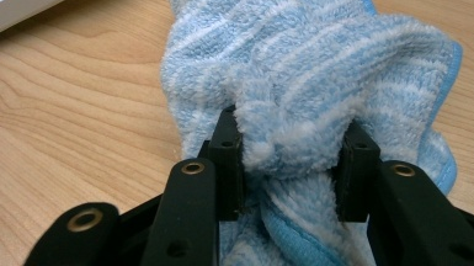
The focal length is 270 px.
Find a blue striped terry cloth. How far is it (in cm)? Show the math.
Pixel: (287, 52)
Opposite edges: (175, 117), (433, 117)
Apparent size = 433 - 175 = 258 px
Physical size: about 10.0 cm
Depth = focal length * physical size / apparent size = 270 * 10.0 / 258 = 10.5 cm
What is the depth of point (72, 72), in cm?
16.5
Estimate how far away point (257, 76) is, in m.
0.09
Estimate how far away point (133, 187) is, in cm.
12.9
